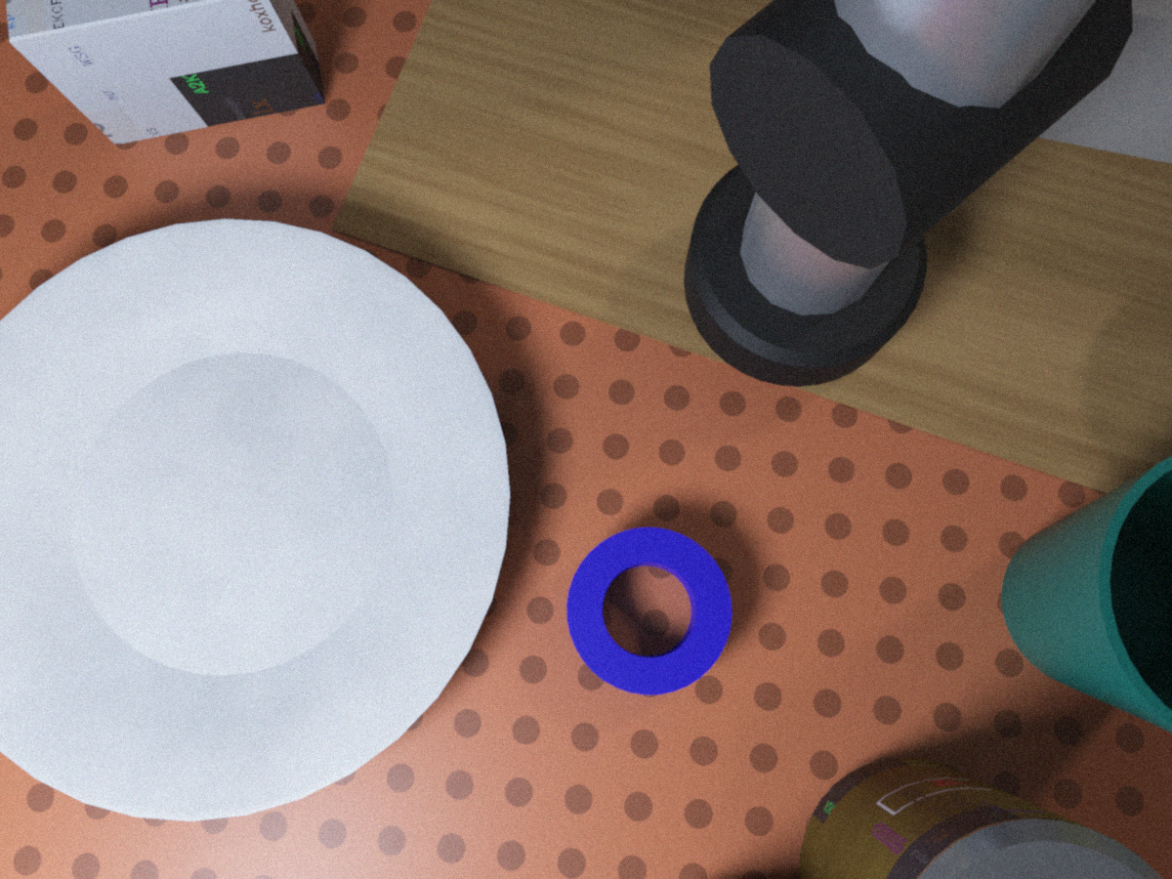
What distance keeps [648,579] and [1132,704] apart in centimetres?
15.3

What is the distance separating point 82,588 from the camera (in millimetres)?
339

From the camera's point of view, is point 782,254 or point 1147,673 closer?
point 782,254

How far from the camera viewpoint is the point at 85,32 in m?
0.312

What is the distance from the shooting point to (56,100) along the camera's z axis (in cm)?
38.1

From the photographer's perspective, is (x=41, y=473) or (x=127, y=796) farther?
(x=41, y=473)

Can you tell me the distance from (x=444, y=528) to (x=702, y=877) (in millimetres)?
149

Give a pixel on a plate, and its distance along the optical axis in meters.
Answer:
(234, 518), 0.343 meters

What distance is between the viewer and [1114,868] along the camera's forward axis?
0.216 m

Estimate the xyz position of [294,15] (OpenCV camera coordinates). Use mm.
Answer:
(-109, -159, 352)

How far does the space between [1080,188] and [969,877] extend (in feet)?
0.879

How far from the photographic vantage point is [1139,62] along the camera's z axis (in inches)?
12.41

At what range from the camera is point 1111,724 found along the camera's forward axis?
0.327 meters

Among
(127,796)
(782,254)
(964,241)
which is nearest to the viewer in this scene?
(782,254)

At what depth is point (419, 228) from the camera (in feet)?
1.202

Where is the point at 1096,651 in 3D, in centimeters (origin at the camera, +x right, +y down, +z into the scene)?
(13.9, 5.8, 25.5)

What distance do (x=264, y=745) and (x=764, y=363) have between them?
0.215m

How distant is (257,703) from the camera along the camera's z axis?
0.326m
